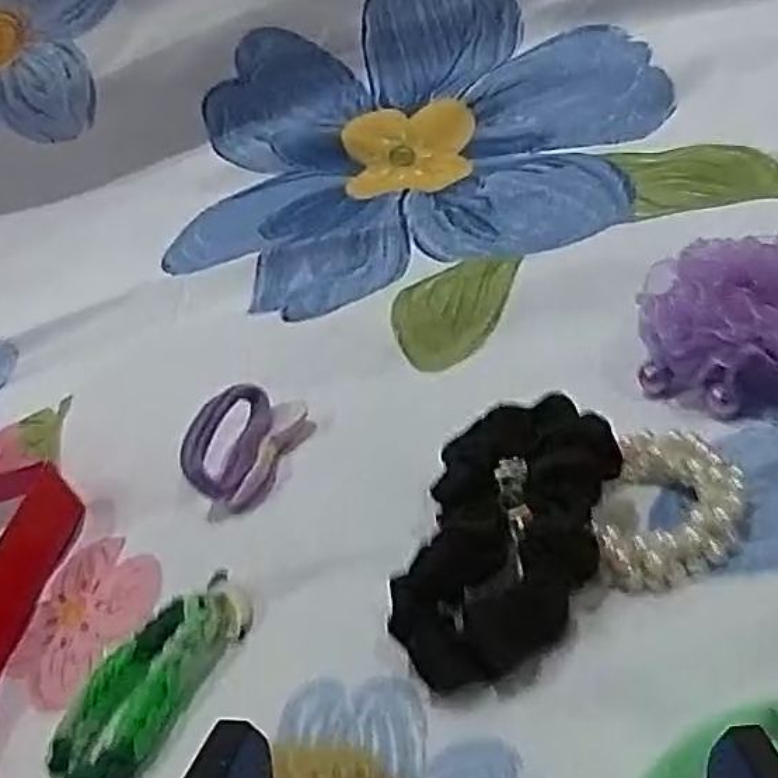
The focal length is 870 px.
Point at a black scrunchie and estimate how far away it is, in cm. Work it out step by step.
Location: (484, 592)
Edge pixels: (438, 519), (589, 580)
Size in the image = √((589 - 438)² + (580 - 519)²) = 163 px
Real size ≈ 4.8 cm
Depth = focal length · real size / size in the image = 870 · 4.8 / 163 = 25.6 cm
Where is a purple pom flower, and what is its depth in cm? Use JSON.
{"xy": [749, 320], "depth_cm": 28.2}
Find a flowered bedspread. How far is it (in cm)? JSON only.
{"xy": [328, 53], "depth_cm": 47.0}
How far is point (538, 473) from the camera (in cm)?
25.6
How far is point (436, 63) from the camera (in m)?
0.469
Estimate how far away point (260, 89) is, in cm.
48.0
